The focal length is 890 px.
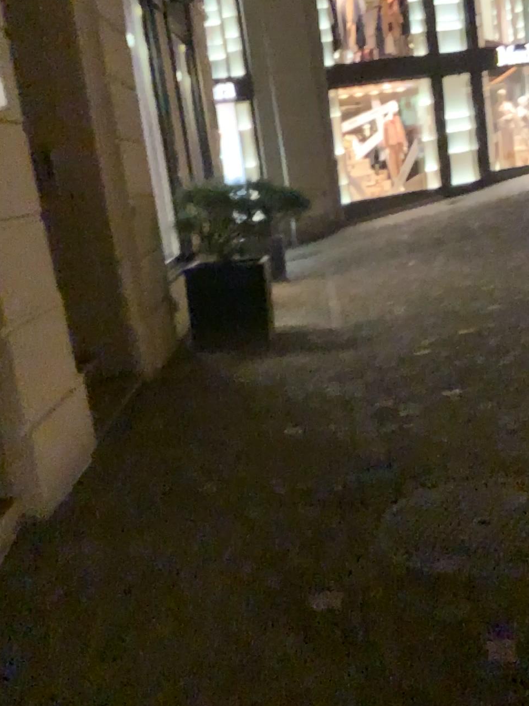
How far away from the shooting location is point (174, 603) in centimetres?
258

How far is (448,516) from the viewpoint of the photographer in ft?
9.61

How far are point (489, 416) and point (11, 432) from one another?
195 cm

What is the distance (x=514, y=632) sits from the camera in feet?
7.29

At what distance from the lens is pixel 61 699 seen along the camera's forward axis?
219 centimetres

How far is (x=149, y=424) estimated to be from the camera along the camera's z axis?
4.43 m

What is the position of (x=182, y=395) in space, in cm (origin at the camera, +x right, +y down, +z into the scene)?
(-45, 23, 493)

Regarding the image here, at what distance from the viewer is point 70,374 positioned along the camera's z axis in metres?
3.81

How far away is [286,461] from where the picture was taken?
3656 millimetres

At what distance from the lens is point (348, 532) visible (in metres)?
2.93

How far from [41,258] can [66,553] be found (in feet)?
4.37

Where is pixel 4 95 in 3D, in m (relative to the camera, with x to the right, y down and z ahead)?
(-0.97, -0.96, 3.31)

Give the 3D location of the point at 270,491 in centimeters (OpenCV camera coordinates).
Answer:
(2, 52, 336)

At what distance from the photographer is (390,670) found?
7.12 feet
